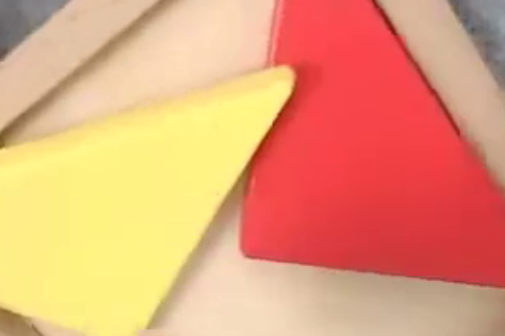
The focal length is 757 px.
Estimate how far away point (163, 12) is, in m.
0.15
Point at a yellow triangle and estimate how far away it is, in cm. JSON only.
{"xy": [67, 214], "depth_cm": 15.2}
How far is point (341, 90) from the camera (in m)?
0.15
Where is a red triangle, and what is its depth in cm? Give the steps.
Pixel: (370, 168)
Edges: (241, 218), (433, 91)
Apparent size = √((433 − 241)² + (218 − 91)²) = 230 px
Physical size ≈ 4.5 cm
Distance from the camera = focal length × physical size / apparent size = 757 × 4.5 / 230 = 14.8 cm
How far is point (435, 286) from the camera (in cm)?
16.9
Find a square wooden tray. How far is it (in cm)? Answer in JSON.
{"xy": [471, 99], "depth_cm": 14.7}
